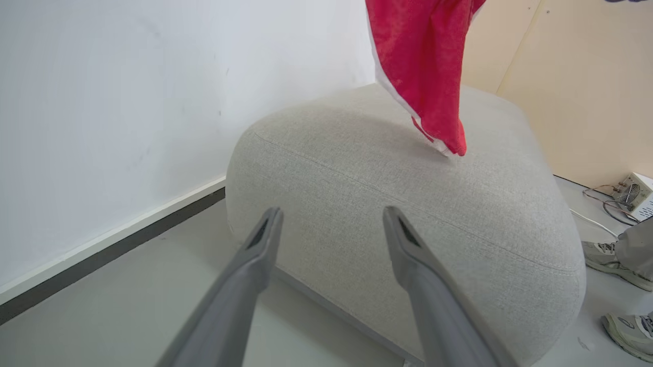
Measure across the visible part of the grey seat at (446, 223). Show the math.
True size ≈ 54.0 cm
Endpoints: (227, 212), (577, 231)
Apparent size = √((577 − 227)² + (231 − 212)²) = 351 px
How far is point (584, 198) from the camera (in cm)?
116.5
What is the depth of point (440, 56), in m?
0.268
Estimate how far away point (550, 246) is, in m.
0.284
